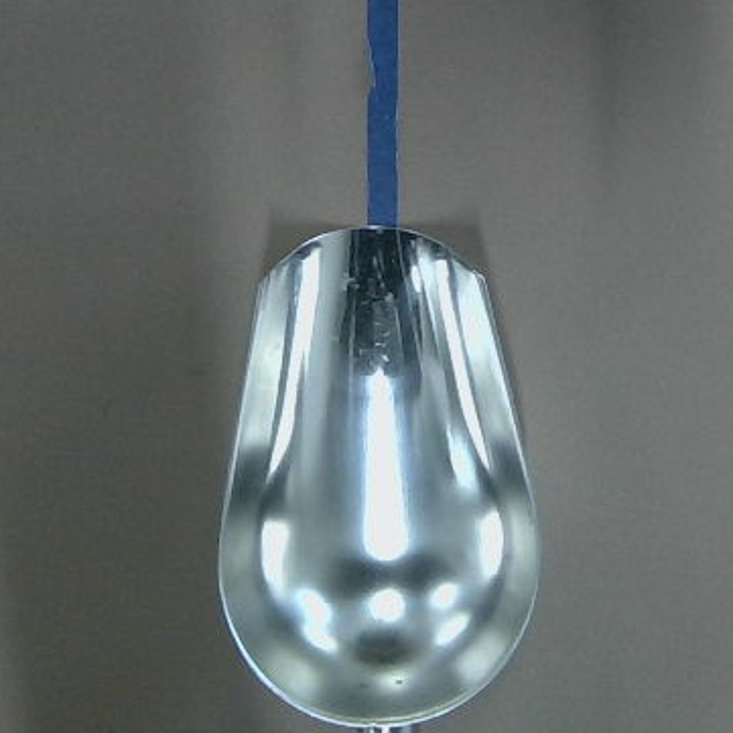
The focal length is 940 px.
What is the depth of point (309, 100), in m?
0.301
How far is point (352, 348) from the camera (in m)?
0.295
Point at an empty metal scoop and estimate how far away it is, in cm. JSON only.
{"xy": [378, 490], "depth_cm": 29.4}
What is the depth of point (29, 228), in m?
0.304
